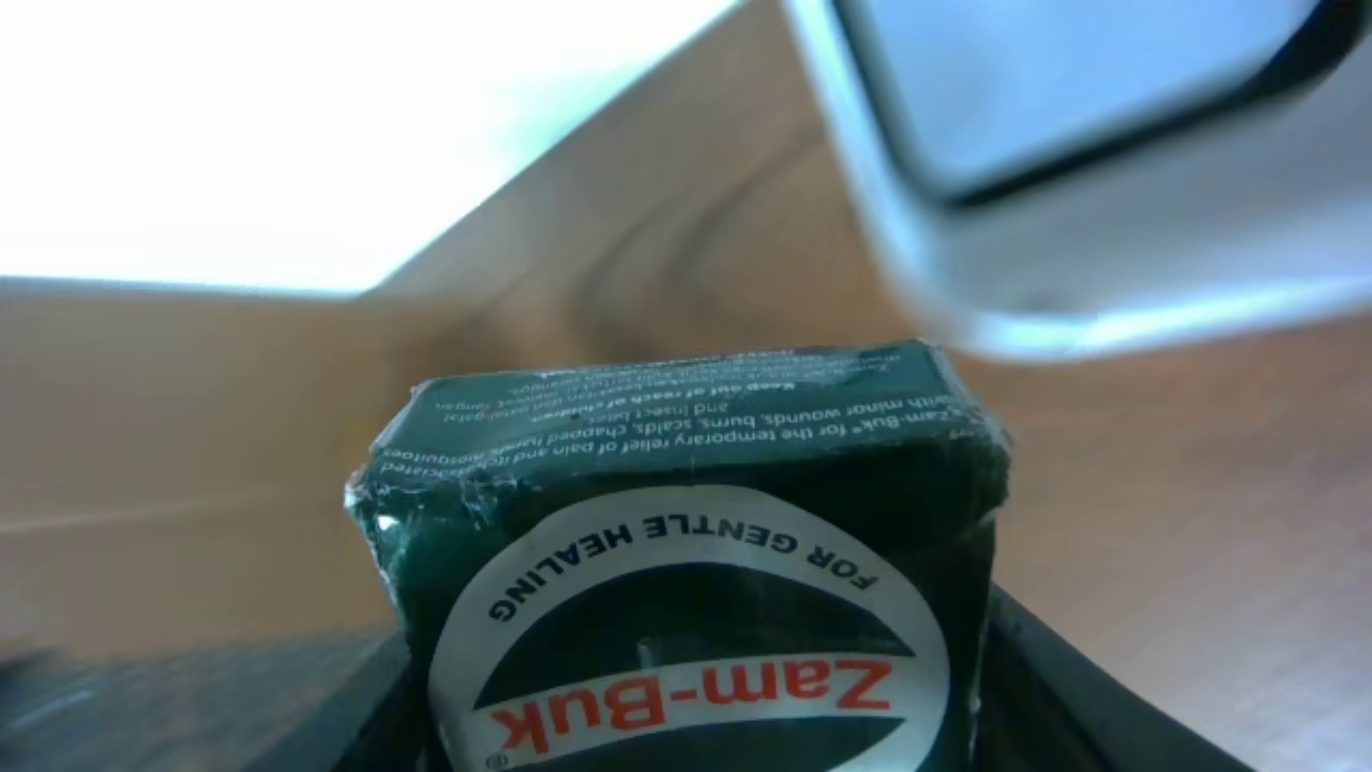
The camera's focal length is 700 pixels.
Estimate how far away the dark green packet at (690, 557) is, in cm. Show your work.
Physical size ≈ 5.6 cm
Endpoints: (376, 557), (991, 557)
Size in the image = 991 - 376 = 615 px
Distance = focal length × physical size / size in the image = 700 × 5.6 / 615 = 6.4 cm
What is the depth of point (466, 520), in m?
0.062
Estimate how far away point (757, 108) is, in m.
0.269
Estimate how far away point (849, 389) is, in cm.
7.0
